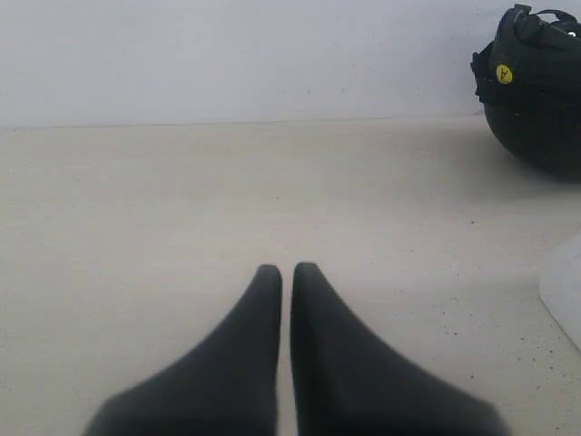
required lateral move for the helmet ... Right.
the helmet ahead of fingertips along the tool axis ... 35.6 centimetres.
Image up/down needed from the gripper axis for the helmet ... Up.
